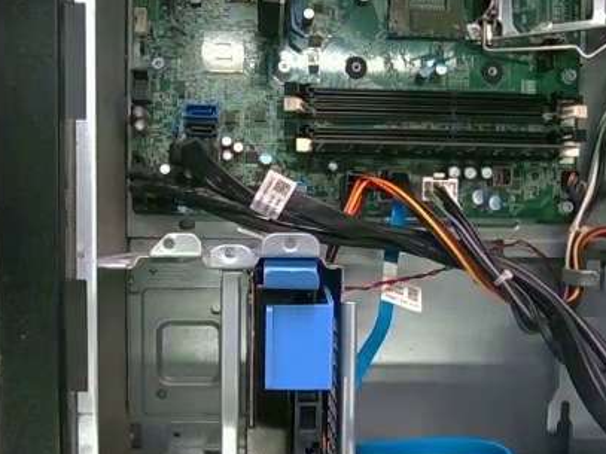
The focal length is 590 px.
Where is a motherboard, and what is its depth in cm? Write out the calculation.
Location: (305, 30)
Endpoints: (130, 61), (578, 61)
Span in pixels = 578 − 130 = 448 px
Physical span ≈ 24.4 cm
Distance from the camera = focal length × physical span ÷ span in pixels = 590 × 24.4 ÷ 448 = 32.1 cm
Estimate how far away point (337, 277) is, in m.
0.191
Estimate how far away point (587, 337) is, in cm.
25.4
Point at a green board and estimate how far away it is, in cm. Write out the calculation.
Location: (203, 52)
Endpoints: (130, 61), (576, 61)
Span in pixels = 576 − 130 = 446 px
Physical span ≈ 24.4 cm
Distance from the camera = focal length × physical span ÷ span in pixels = 590 × 24.4 ÷ 446 = 32.3 cm
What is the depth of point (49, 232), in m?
0.159
